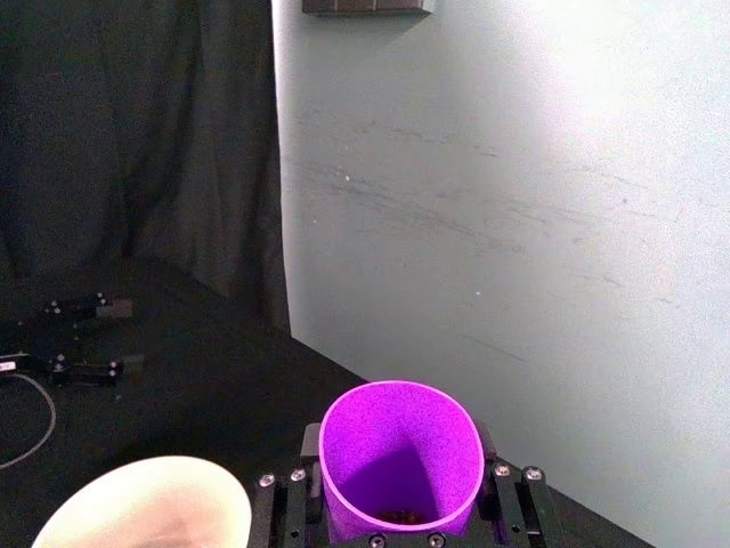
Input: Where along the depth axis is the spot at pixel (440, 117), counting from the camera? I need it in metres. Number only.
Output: 0.747
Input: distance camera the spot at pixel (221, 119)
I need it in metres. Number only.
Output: 0.893
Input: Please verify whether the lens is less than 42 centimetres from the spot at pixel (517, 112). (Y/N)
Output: N.
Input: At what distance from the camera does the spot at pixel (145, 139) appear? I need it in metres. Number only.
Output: 0.837
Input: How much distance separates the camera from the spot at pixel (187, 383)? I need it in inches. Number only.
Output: 22.0
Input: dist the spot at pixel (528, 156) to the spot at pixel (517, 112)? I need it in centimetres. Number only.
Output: 6.8
